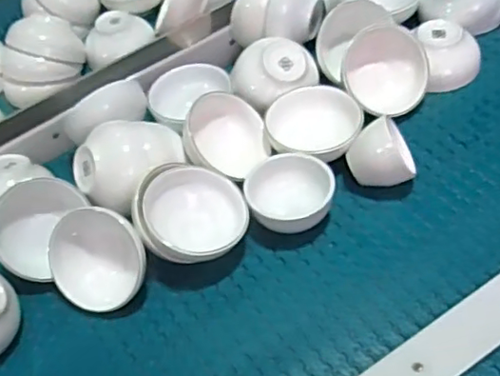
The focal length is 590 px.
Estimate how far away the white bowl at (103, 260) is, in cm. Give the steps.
Edge pixels: (98, 206), (98, 314)
Physical size ≈ 12.0 cm
Size in the image = 314 - 206 = 108 px
Distance = focal length × physical size / size in the image = 590 × 12.0 / 108 = 65.6 cm
